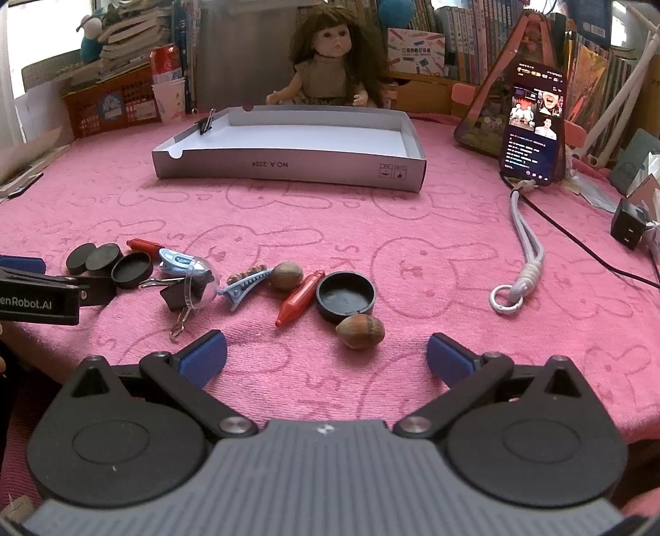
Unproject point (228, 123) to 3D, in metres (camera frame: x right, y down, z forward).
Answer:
(-0.172, -0.242, 0.477)

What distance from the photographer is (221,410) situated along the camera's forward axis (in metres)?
0.061

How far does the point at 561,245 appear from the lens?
23.2 cm

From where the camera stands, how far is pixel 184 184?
0.990ft

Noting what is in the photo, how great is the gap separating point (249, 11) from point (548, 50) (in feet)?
1.871

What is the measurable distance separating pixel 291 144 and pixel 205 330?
0.302 meters

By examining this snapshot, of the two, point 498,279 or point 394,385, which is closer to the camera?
point 394,385

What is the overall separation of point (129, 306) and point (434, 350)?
0.185 metres

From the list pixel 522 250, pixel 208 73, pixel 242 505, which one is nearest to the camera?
pixel 242 505

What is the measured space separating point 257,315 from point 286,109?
409 millimetres

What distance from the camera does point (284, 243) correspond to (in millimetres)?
226

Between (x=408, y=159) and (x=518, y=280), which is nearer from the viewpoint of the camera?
(x=518, y=280)

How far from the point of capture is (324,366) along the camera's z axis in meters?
0.149

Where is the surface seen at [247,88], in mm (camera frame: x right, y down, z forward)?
(-171, -375, 568)

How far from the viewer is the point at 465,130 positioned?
404mm

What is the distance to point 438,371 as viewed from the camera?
0.121 m

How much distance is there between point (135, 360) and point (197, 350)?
7.5 centimetres

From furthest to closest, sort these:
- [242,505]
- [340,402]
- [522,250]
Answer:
[522,250]
[340,402]
[242,505]

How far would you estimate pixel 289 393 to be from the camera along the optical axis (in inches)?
5.38

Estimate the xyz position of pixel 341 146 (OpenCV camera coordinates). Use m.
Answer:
(0.019, -0.156, 0.389)

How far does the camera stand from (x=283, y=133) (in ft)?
1.424

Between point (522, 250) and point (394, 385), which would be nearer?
point (394, 385)

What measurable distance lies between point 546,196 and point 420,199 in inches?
7.63
